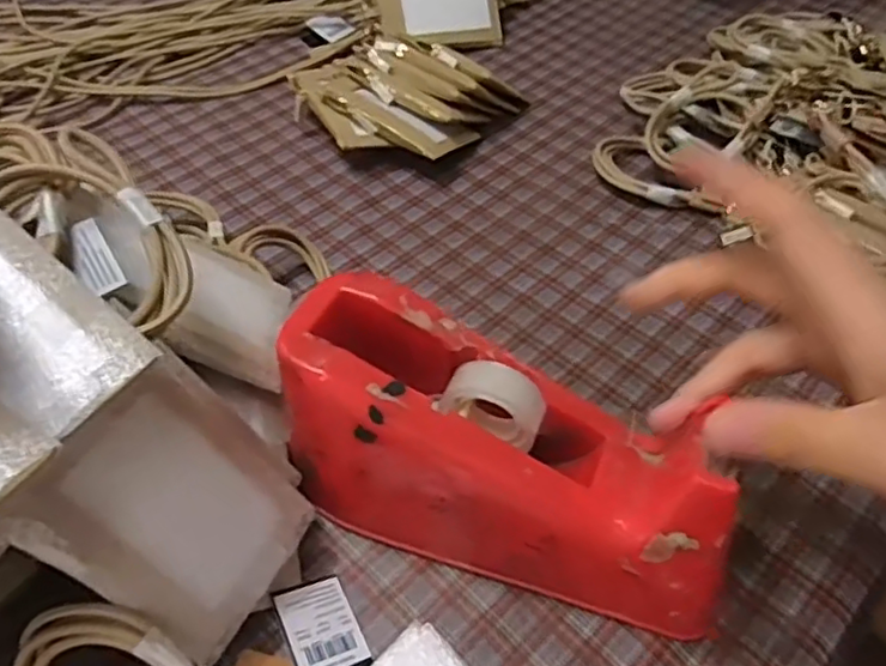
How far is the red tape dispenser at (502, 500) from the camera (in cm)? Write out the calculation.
Edge pixels: (277, 357), (733, 527)
Actual size ≈ 21.1 cm
Size in the image = √((733 − 277)² + (527 − 357)²) = 487 px
Focal length ≈ 730 px
Depth = focal length × actual size / size in the image = 730 × 21.1 / 487 = 31.6 cm
